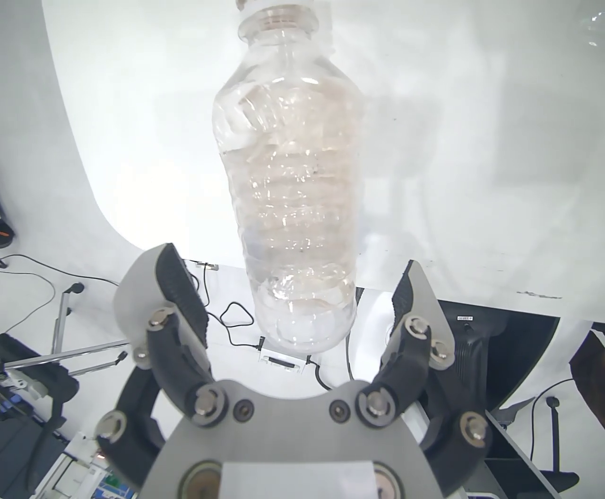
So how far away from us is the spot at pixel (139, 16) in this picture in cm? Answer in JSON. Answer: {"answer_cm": 11.2}
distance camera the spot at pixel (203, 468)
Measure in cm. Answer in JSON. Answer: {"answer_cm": 4.9}
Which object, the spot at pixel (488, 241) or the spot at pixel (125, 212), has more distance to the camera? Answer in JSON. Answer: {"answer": "spot at pixel (125, 212)"}
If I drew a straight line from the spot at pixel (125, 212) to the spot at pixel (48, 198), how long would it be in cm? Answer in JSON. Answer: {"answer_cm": 129.1}
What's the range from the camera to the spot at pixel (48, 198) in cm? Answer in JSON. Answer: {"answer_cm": 96.6}
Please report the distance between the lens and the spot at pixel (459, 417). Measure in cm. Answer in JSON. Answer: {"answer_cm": 6.2}
